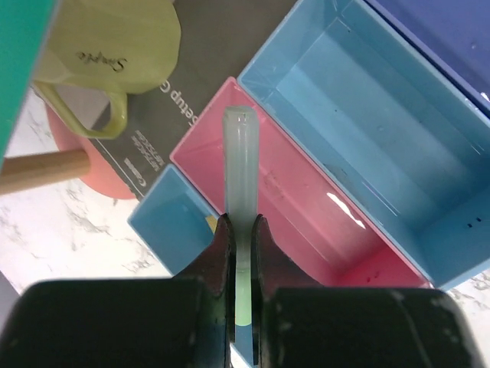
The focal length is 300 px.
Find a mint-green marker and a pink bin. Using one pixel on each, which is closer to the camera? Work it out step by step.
Mint-green marker: pixel (242, 157), depth ≈ 11.3 cm
Pink bin: pixel (305, 218), depth ≈ 26.2 cm
Depths: 11.3 < 26.2
Closer: mint-green marker
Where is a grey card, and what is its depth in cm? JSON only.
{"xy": [153, 127], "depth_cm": 25.5}
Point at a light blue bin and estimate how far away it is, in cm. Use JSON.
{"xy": [171, 223], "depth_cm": 27.1}
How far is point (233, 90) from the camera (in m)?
0.193
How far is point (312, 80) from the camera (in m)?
0.228
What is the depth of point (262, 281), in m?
0.073
